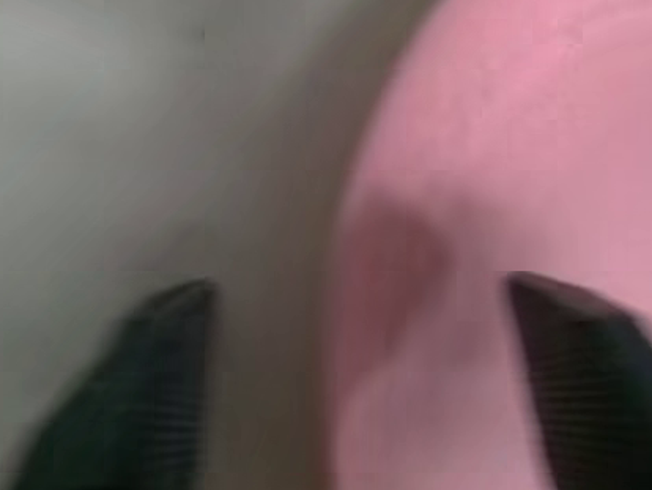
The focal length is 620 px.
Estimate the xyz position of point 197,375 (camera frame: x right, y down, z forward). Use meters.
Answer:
(-0.017, 0.018, 0.083)

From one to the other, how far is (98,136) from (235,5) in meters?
0.04

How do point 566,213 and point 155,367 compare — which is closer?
point 155,367

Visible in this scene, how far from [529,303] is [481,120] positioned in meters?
0.04

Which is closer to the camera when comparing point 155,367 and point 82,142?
point 155,367

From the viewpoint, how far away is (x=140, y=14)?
109 mm

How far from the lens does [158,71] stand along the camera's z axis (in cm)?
10.8

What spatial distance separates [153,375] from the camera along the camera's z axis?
0.07 metres

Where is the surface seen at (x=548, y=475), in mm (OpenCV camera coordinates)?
(31, 32, 87)

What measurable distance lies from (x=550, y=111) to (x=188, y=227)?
2.94 inches

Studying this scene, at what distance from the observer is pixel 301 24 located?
114mm

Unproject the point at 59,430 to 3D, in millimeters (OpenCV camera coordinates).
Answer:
(-28, 20, 64)

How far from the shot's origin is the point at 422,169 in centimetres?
11.2

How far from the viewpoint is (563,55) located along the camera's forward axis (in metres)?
0.13

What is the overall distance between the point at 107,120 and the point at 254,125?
2.5 centimetres

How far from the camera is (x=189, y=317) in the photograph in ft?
0.28

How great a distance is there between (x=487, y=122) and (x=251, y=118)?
45 mm

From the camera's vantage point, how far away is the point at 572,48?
12.8 cm

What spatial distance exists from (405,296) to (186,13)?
0.06m

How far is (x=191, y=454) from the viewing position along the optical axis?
0.08 m
